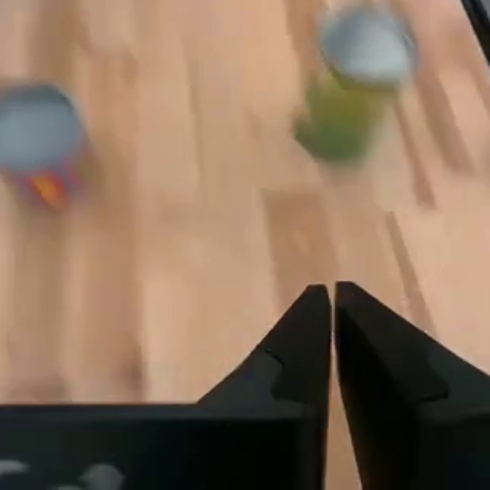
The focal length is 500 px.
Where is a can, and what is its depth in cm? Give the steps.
Position in the image: (28, 129)
Opposite edges: (3, 173), (72, 103)
Size in pixels = sqrt((72 - 3)**2 + (173 - 103)**2) = 98 px
Actual size ~ 5.8 cm
Distance = focal length * actual size / size in pixels = 500 * 5.8 / 98 = 29.6 cm
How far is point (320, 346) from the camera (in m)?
0.074
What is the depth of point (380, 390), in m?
0.073
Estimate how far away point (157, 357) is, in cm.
30.1
